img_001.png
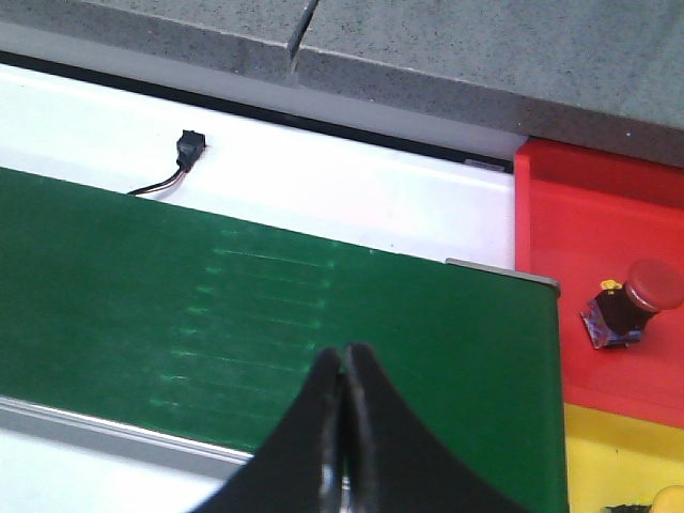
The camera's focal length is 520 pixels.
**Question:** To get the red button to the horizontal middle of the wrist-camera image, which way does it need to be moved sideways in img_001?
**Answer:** left

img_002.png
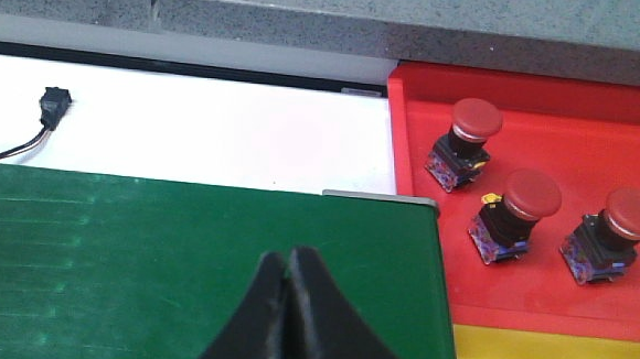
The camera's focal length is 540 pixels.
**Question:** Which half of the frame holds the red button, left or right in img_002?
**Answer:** right

